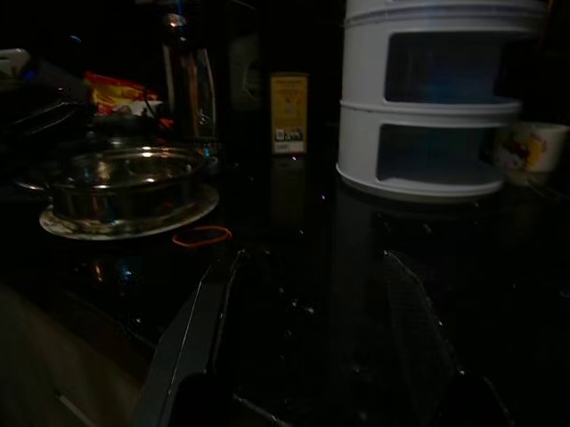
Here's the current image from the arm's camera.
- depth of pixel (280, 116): 653 mm
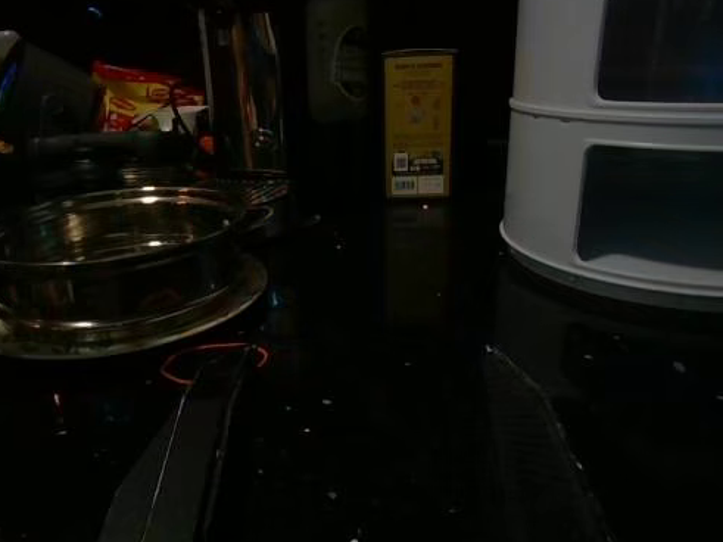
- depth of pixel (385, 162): 609 mm
